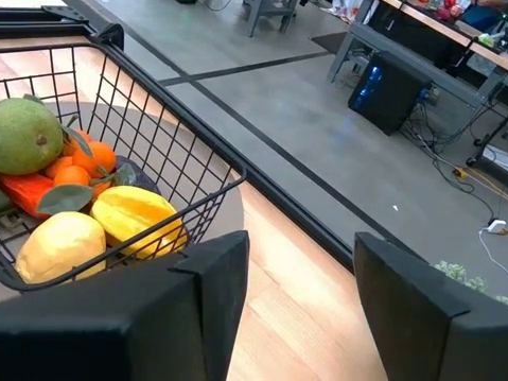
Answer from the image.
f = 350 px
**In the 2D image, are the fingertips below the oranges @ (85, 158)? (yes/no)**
Yes.

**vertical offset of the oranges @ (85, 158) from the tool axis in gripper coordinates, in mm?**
For the arm to point straight at the oranges @ (85, 158), its up/down shift in the gripper frame is 42 millimeters down.

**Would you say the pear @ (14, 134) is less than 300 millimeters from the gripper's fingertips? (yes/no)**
no

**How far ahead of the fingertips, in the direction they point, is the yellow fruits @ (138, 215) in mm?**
216 millimeters ahead.

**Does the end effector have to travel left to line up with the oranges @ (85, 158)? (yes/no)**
yes

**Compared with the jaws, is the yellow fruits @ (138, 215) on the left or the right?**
Looks like left.

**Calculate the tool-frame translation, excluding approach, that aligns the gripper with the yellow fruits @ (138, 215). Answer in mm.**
It's 149 millimeters to the left and 90 millimeters down in the gripper's frame.

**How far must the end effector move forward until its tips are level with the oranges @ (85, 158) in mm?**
255 millimeters more.

